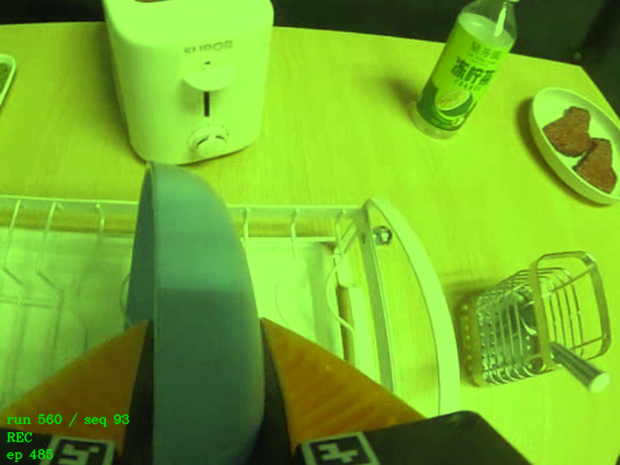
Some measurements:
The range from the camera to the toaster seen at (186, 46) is 0.250 metres.
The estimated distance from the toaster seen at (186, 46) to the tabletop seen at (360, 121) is 0.249 metres.
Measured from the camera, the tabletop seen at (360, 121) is 0.460 metres away.
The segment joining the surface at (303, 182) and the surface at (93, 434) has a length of 0.341 metres.
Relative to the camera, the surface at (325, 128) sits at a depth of 0.443 metres.
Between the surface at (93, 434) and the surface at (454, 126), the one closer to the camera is the surface at (93, 434).
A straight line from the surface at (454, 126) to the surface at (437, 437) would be 0.431 metres long.
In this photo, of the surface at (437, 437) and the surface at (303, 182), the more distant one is the surface at (303, 182).
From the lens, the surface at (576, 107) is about 0.556 metres away.
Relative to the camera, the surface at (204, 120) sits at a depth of 0.322 metres.
